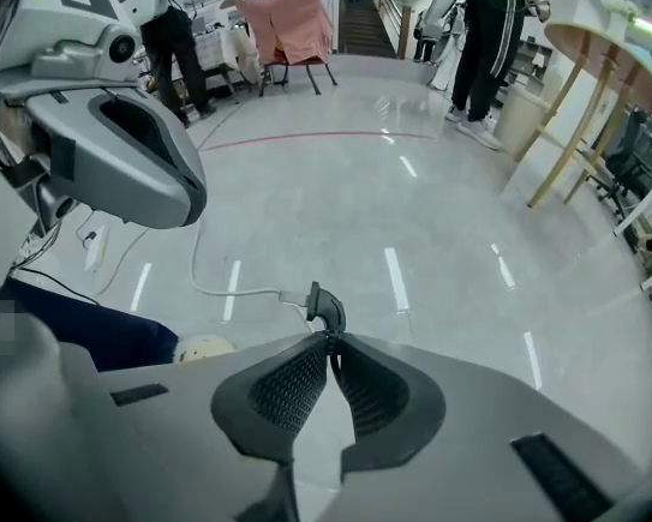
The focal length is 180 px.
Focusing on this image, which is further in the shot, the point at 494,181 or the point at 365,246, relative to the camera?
the point at 494,181

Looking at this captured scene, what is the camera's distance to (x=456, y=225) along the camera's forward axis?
0.44m

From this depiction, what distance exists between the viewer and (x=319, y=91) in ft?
3.73

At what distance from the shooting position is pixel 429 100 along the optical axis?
1158 mm

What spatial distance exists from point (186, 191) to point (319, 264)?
33.9cm

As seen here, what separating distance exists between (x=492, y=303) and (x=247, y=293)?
56.3 centimetres

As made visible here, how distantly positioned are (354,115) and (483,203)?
0.83 metres

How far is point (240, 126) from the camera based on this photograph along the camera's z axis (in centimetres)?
83.6

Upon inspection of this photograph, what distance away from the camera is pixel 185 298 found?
0.37m

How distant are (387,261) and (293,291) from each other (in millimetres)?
219

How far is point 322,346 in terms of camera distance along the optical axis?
0.11 metres

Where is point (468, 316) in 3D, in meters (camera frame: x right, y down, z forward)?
(0.309, 0.128, 0.326)

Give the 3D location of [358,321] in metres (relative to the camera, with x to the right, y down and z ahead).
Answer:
(0.062, 0.118, 0.345)

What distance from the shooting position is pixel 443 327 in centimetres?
32.3

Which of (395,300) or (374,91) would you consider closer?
(395,300)

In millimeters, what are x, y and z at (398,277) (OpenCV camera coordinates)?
(158, 39, 381)

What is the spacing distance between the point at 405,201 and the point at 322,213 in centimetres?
25.2

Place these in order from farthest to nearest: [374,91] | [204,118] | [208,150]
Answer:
[374,91], [204,118], [208,150]

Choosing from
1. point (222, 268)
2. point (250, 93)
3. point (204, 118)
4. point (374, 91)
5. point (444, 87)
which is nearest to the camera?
point (222, 268)

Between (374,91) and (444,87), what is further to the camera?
(444,87)

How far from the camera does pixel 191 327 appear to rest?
343mm

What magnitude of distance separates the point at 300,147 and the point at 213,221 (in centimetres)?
45.7

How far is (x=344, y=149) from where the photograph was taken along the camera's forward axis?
0.64 m
